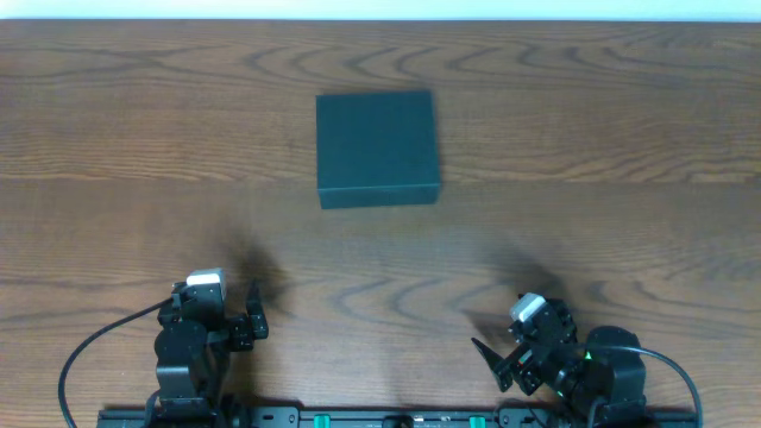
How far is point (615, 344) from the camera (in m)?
0.608
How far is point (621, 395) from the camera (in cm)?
59.2
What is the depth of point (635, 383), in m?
0.585
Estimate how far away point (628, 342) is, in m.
0.608
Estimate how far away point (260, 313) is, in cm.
74.2
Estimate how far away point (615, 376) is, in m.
0.576
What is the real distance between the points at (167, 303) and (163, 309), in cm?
1.3
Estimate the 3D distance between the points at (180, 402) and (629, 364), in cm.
49.4
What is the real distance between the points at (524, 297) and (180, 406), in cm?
48.1
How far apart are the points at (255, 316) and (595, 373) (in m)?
0.435
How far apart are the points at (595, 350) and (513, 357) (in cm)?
12.7
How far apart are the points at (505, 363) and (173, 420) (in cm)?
41.2
